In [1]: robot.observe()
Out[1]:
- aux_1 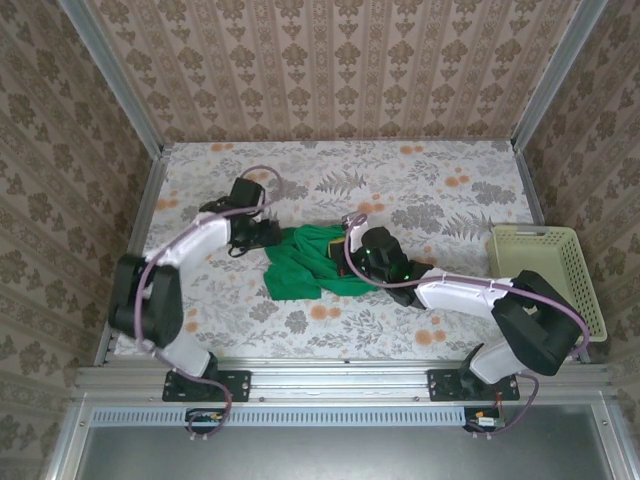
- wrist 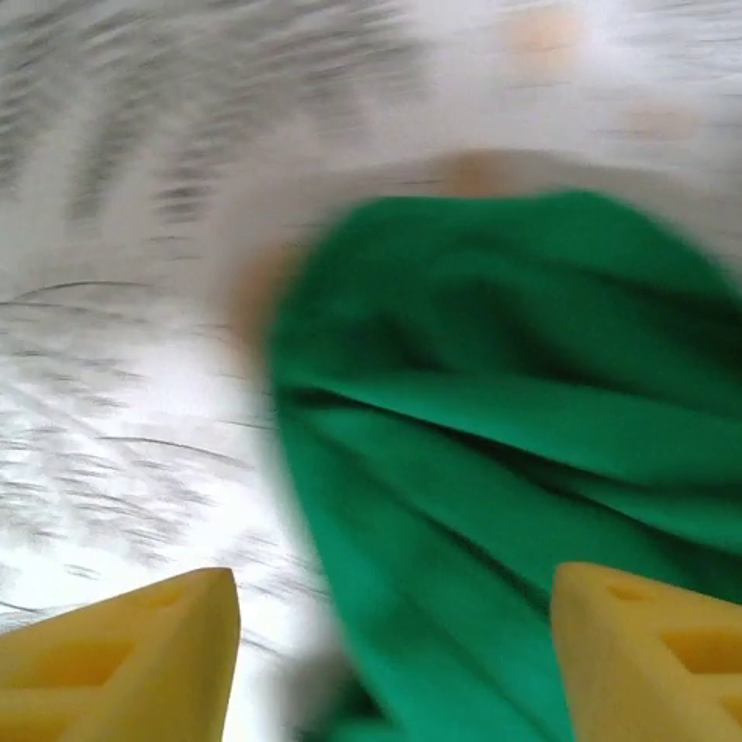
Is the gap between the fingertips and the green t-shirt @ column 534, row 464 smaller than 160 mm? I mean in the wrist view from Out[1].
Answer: Yep
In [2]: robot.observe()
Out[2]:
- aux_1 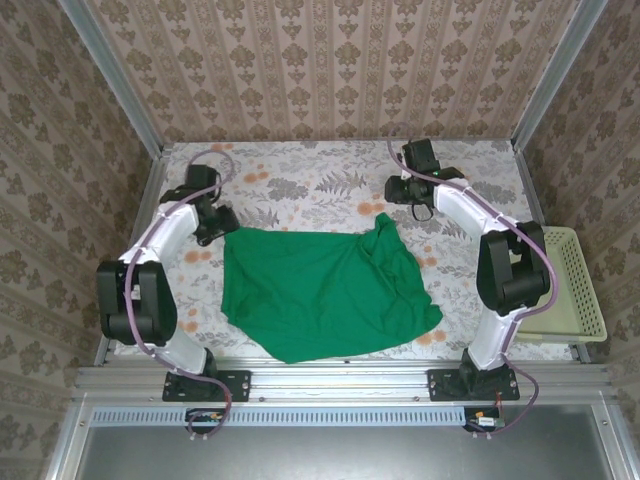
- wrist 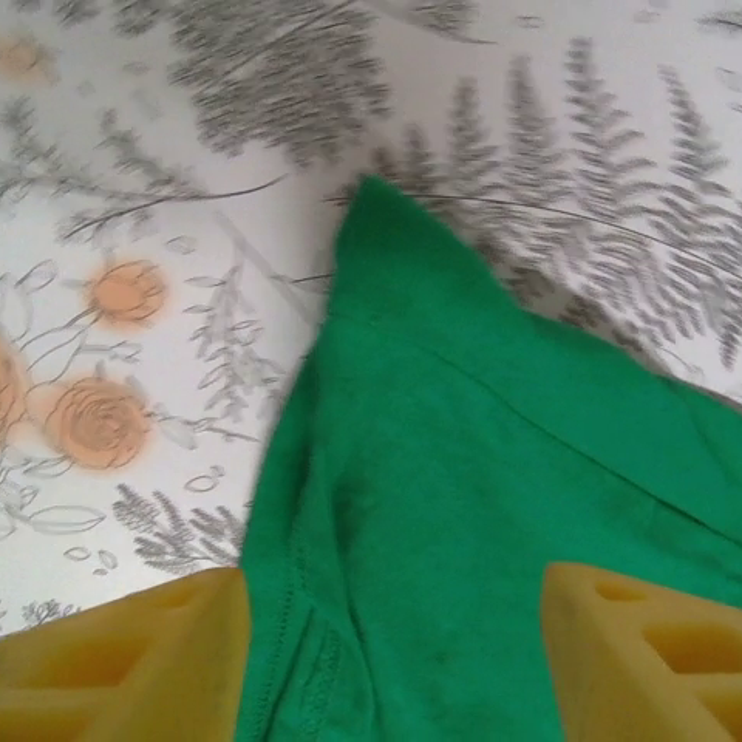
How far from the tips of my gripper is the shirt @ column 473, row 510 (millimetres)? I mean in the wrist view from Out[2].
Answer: 99 mm
